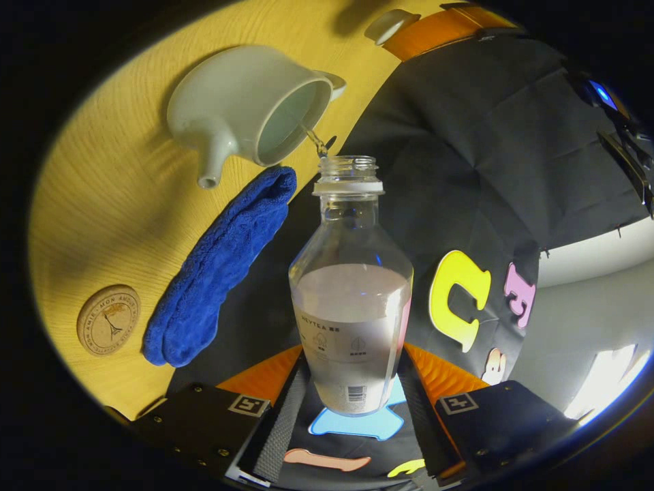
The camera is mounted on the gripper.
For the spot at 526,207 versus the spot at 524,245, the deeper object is the spot at 524,245.
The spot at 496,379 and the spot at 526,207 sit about 0.948 m from each other.
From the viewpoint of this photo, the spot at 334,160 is 0.086 m away.
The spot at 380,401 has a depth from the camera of 0.103 m.
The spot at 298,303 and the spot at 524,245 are 1.400 m apart.
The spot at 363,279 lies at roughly 0.081 m from the camera.
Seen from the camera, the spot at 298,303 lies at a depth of 0.087 m.
